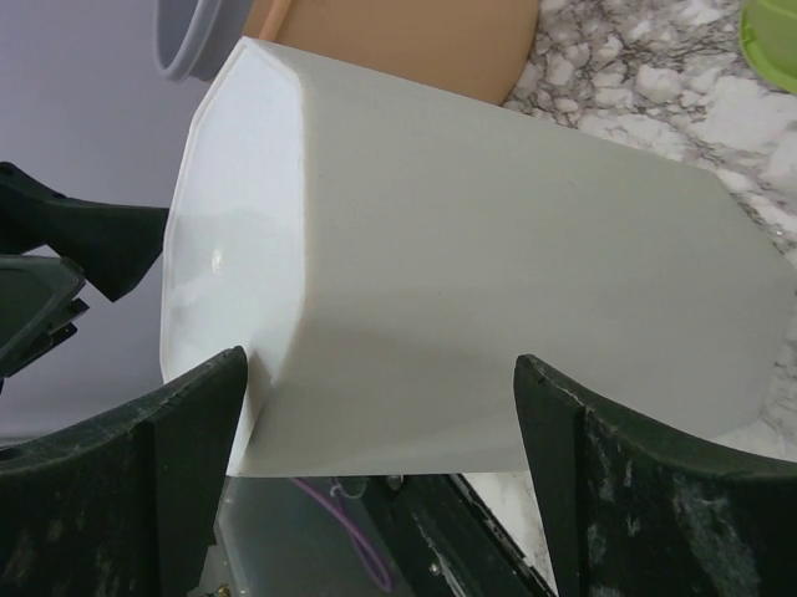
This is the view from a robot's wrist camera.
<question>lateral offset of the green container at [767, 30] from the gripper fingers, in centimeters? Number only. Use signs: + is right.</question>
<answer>+20.2</answer>
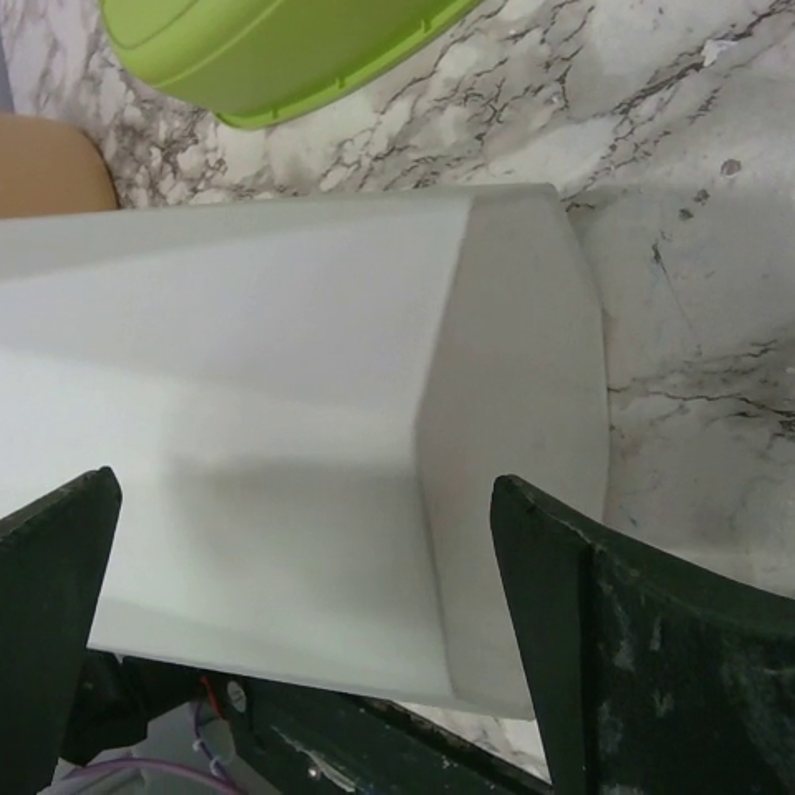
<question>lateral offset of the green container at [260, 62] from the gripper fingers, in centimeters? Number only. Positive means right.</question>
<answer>-2.5</answer>
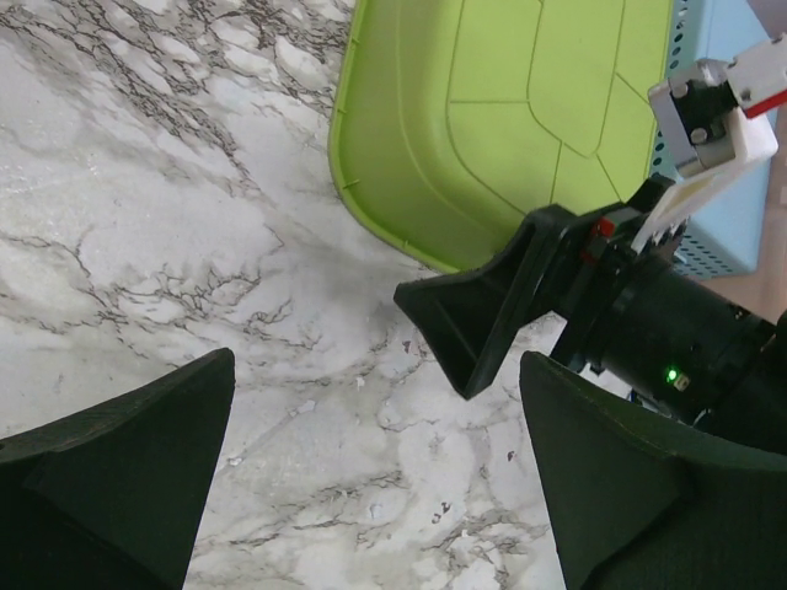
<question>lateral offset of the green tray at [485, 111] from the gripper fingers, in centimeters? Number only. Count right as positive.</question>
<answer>+6.1</answer>
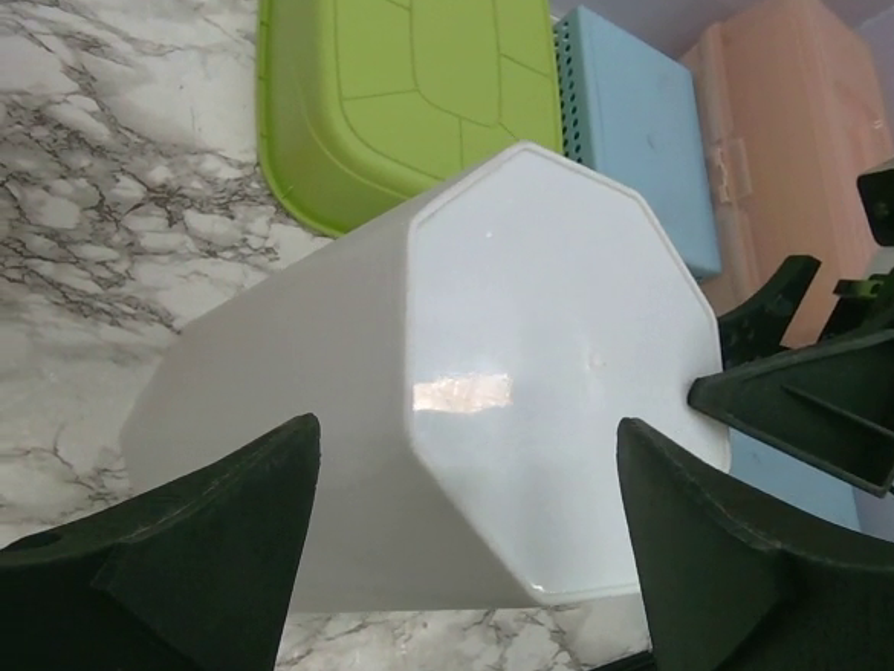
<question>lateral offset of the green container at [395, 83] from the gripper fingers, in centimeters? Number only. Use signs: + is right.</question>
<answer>-6.8</answer>
